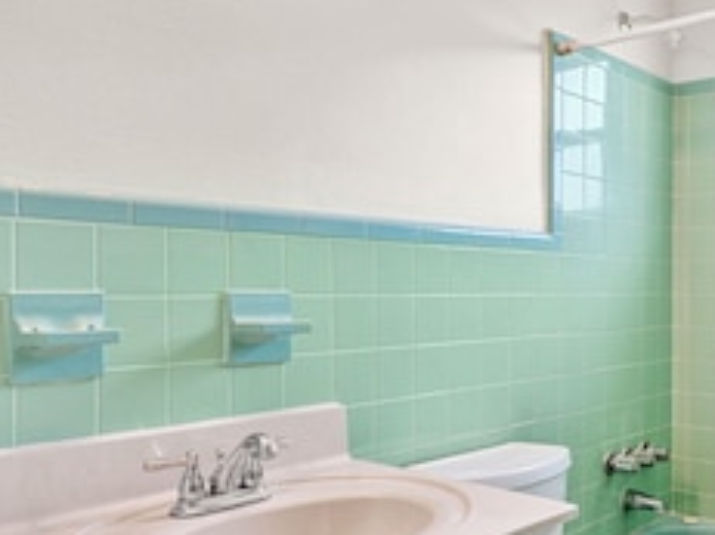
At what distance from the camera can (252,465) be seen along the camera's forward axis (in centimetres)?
142

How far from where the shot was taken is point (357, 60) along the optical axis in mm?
1748

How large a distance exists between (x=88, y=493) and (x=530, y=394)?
115cm

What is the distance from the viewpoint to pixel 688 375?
252cm

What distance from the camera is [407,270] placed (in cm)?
181

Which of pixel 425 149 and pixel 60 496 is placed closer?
pixel 60 496

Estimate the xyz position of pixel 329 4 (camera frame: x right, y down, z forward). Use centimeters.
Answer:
(-3, -56, 171)

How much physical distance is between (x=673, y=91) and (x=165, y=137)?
1.88m

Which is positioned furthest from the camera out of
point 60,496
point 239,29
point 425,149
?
point 425,149

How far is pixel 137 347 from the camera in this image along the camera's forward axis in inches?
56.6

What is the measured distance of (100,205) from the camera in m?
1.40

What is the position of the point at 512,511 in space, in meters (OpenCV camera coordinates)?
(0.27, 0.41, 1.24)

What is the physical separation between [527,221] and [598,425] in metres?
0.69

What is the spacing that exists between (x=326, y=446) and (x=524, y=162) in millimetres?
982

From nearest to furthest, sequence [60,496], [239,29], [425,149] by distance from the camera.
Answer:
[60,496] → [239,29] → [425,149]

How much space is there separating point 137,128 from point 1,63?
21cm

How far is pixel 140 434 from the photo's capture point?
1.43m

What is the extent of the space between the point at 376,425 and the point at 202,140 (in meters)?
0.71

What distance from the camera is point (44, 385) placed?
135cm

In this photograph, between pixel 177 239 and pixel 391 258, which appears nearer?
pixel 177 239

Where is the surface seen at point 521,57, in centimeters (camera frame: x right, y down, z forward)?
(48, -59, 212)

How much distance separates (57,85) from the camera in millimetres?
1381

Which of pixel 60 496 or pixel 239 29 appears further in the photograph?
pixel 239 29
